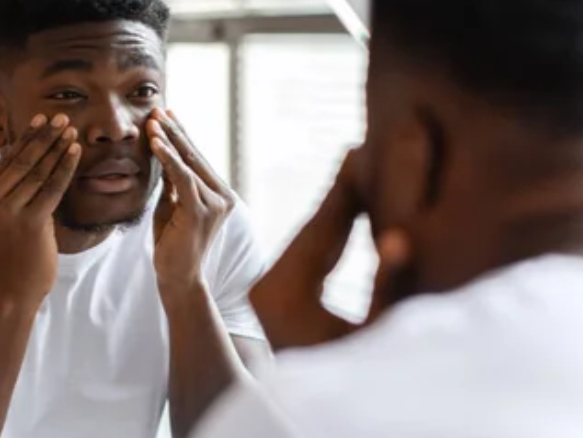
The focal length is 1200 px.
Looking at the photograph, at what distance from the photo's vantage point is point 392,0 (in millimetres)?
511

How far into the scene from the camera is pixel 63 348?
0.90 m

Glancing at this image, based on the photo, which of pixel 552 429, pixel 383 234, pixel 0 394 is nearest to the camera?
pixel 552 429

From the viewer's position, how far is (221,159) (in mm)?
951

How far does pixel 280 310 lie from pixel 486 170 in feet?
0.82

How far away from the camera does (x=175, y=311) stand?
0.94 metres

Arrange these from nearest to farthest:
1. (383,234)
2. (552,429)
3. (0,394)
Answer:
1. (552,429)
2. (383,234)
3. (0,394)

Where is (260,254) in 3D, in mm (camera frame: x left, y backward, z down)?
(25, -950, 28)

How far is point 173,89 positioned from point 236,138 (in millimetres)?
68

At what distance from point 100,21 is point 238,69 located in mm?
119

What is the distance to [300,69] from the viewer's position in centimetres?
98

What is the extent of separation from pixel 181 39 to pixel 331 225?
12.9 inches

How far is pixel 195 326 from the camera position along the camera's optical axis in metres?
0.94

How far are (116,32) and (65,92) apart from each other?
0.06 metres

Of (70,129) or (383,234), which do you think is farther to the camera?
(70,129)

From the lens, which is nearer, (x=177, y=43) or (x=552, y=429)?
(x=552, y=429)

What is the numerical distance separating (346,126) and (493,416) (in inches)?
22.2

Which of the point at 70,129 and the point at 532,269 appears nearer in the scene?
the point at 532,269

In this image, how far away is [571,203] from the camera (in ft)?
1.59

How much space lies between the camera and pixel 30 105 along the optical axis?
0.87m

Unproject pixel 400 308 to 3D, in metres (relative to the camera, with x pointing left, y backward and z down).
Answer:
(-0.04, -0.47, 0.04)

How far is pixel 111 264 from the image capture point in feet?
2.99

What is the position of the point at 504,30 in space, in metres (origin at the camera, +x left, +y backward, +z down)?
(-0.08, -0.48, -0.07)
